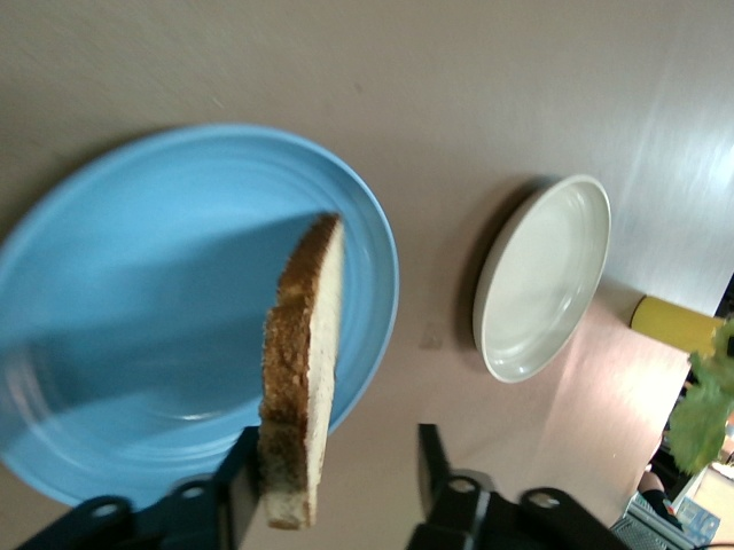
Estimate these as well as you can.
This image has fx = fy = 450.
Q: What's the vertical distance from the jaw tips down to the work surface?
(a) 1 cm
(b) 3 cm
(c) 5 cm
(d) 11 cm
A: (d) 11 cm
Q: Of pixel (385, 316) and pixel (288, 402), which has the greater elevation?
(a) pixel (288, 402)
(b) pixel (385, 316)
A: (a) pixel (288, 402)
